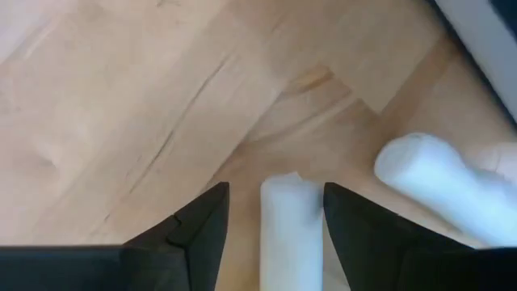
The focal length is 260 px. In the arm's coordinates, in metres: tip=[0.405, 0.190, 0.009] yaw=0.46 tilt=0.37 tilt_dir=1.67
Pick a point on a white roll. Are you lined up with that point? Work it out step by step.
White roll: at (292, 198)
Going straight down, the gripper lands at: (276, 187)
Error right in the image ~ 0.007 m
Error up in the image ~ -0.004 m
Image right, in the arm's axes = (cos(yaw), sin(yaw)) = (cos(0.46), sin(0.46)) = (0.896, 0.444)
Image up, in the arm's axes = (-sin(yaw), cos(yaw)) = (-0.444, 0.896)
Move = error right * image right + error up * image up = 0.007 * (0.896, 0.444) + (-0.004) * (-0.444, 0.896) = (0.008, 0.000) m
Goal = tip + move = (0.405, 0.190) + (0.008, 0.000) = (0.413, 0.190) m
Distance to move = sqrt(0.008**2 + 0.000**2) = 0.008 m
Lined up (within 0.02 m)? 0.008 < 0.02, so yes
